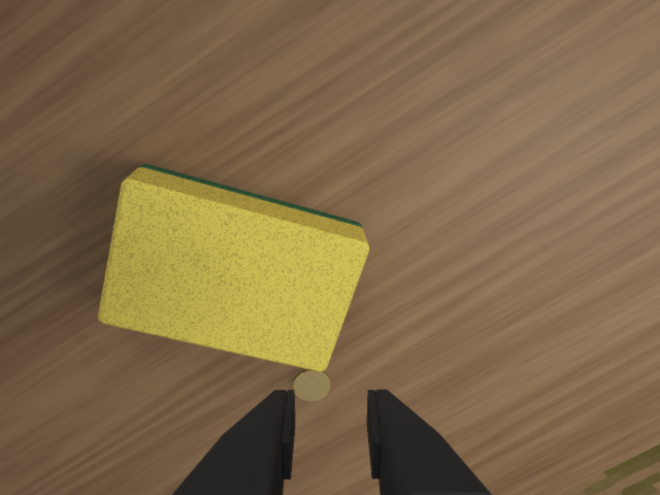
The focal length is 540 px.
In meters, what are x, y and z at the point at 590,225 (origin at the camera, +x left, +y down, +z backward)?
(-0.132, -0.011, -0.272)

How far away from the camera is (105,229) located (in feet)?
0.841

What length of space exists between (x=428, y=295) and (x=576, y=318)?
0.278 feet

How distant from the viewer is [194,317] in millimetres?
243

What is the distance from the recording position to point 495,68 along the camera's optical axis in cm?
24.0

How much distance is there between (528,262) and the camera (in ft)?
0.912

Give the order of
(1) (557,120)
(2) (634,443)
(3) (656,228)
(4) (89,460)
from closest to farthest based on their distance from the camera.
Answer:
(1) (557,120) < (3) (656,228) < (4) (89,460) < (2) (634,443)

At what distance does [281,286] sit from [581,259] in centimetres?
15.7

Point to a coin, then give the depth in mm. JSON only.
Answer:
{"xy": [311, 385], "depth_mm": 295}

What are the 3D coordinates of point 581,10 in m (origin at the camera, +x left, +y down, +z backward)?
(-0.109, -0.103, -0.234)

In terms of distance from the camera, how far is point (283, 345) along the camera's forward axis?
0.252 m

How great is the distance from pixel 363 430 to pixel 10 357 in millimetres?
194

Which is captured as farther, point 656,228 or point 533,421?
point 533,421

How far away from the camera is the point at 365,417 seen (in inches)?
12.14

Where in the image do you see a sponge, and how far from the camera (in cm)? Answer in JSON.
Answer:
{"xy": [230, 268], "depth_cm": 23.6}

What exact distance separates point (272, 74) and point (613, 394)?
0.261 meters

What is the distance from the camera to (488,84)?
0.796 feet

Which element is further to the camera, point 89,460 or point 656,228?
point 89,460

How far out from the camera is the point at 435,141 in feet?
0.823
